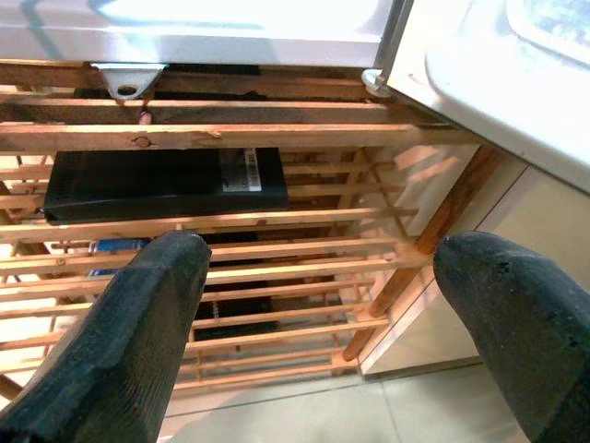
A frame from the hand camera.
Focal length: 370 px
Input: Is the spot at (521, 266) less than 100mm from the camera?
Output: yes
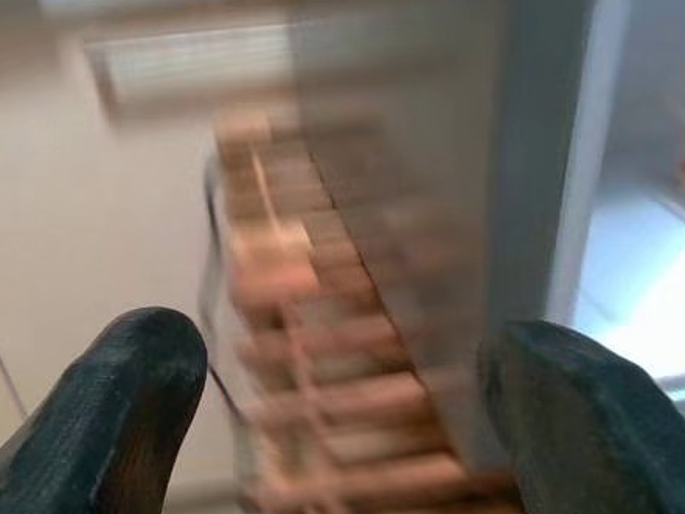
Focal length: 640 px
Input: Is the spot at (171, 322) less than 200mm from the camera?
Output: yes
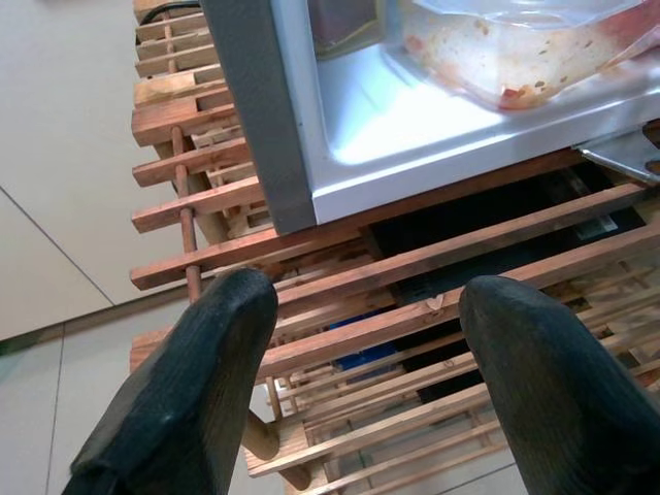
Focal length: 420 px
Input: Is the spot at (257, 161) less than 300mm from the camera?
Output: yes
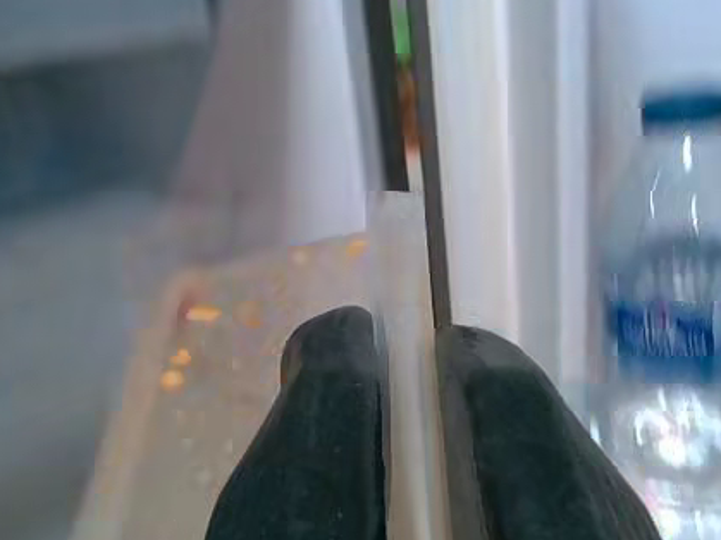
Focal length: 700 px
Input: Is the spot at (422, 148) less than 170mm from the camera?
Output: no
